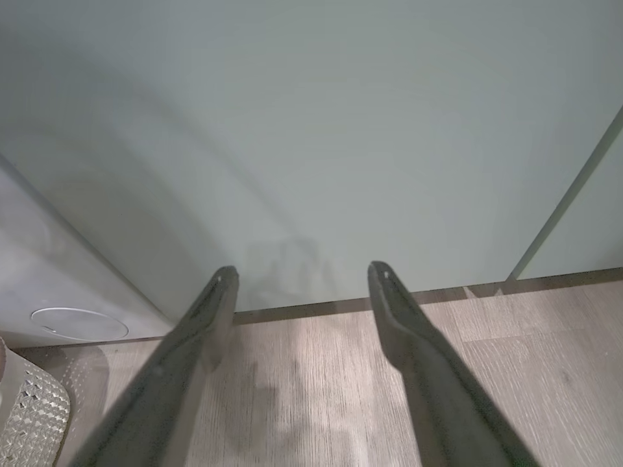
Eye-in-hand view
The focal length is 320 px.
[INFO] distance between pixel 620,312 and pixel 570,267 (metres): 0.150
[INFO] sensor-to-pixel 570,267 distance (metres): 0.371
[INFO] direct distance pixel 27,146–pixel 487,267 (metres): 0.419
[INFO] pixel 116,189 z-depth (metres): 0.217
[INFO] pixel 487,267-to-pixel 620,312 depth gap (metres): 0.071
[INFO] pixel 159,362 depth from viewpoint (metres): 0.069
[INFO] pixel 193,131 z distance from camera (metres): 0.188
